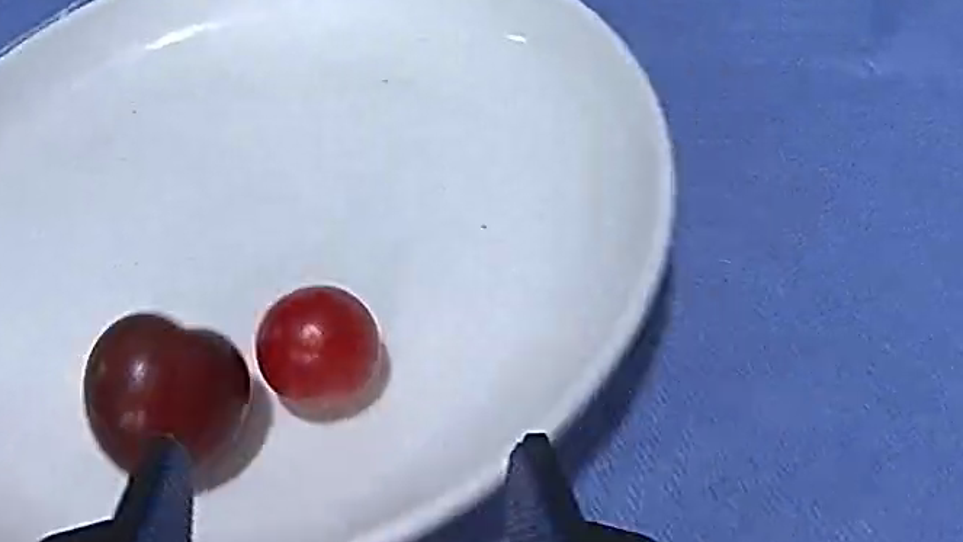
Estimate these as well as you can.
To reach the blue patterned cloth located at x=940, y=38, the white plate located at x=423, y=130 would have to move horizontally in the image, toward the right.
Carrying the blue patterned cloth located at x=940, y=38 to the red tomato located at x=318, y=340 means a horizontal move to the left in the frame.
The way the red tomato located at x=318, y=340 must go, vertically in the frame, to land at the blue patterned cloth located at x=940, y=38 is up.
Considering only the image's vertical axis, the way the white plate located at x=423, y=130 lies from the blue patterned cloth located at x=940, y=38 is down.
